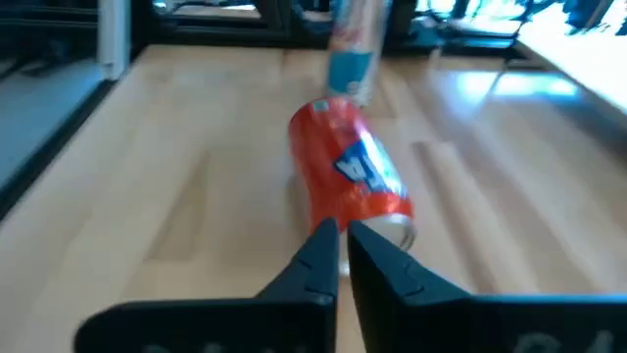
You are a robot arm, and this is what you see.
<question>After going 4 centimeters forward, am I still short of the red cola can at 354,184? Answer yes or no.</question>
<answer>Yes</answer>
